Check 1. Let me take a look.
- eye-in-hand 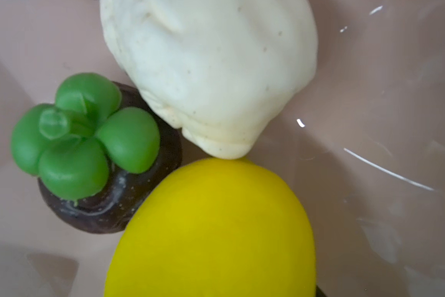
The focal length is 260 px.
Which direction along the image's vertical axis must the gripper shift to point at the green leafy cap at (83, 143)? up
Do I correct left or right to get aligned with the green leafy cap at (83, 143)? left
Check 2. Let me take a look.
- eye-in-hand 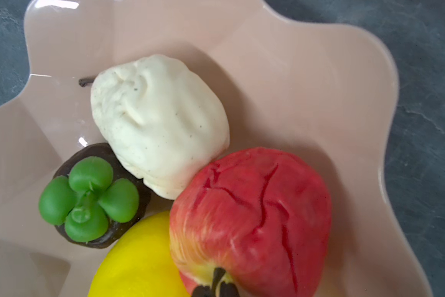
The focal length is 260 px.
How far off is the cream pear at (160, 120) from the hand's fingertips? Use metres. 0.072
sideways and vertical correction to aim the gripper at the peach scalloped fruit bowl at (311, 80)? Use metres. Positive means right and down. (0.050, -0.059)
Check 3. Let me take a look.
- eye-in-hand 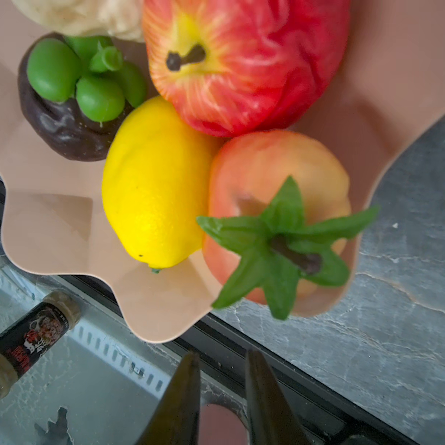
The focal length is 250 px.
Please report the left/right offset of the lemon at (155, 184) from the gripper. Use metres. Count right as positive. -0.027
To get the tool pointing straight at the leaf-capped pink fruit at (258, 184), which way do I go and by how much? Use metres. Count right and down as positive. (0.011, -0.065)
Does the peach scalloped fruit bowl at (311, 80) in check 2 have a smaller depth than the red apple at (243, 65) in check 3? No
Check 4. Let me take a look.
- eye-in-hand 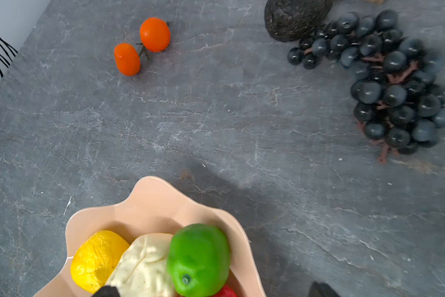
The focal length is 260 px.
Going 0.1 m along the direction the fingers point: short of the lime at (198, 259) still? No
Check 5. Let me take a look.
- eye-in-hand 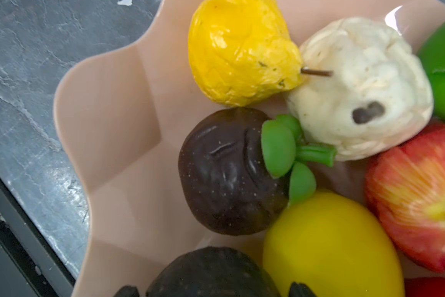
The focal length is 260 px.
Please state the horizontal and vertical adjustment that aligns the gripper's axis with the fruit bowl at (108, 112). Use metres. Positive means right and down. (-0.048, -0.047)
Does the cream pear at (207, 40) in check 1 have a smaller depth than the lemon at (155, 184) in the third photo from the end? Yes
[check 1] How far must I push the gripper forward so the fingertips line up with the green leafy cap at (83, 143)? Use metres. 0.015
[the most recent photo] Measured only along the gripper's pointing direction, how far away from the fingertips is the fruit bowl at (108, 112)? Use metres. 0.055
